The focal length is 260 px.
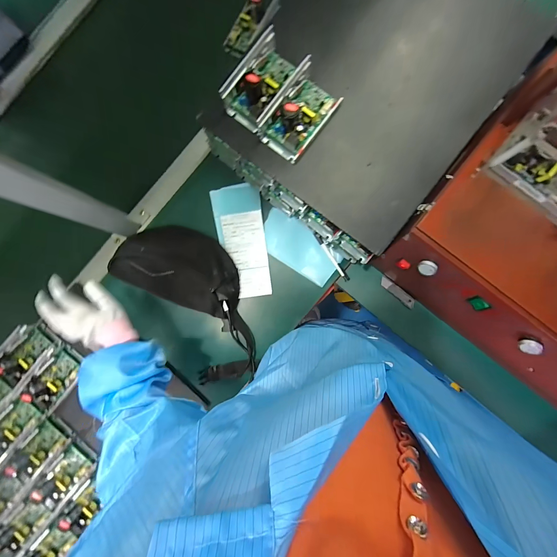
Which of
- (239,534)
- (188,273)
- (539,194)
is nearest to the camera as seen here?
(239,534)

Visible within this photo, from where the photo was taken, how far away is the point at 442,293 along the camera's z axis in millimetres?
452

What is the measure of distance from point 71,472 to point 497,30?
45.11 inches

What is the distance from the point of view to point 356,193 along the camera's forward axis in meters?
0.433

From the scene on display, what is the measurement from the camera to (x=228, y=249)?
57.0cm

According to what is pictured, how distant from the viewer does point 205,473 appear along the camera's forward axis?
0.697 feet

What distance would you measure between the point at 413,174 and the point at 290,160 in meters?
0.202

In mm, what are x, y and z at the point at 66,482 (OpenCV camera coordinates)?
(-437, 421, 540)

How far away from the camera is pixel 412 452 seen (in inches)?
8.22

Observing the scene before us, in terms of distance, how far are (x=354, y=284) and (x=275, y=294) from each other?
16.5cm

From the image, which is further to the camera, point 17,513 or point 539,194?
point 17,513

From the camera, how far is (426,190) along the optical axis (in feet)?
1.398

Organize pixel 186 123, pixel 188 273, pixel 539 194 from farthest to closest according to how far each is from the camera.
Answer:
pixel 186 123 > pixel 188 273 > pixel 539 194

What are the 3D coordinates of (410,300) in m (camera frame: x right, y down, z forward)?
(0.267, 0.045, 0.530)

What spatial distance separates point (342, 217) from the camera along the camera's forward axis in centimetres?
43.6

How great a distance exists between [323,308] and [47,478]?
105.1cm

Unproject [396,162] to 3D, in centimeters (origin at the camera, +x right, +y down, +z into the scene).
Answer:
(19.3, -19.0, 43.1)

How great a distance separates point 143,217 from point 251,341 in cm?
36.6

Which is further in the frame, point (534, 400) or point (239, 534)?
point (534, 400)

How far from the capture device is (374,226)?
0.423m

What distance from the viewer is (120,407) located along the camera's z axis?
1.205 feet

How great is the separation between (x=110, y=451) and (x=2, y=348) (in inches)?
16.44

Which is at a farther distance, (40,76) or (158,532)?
(40,76)
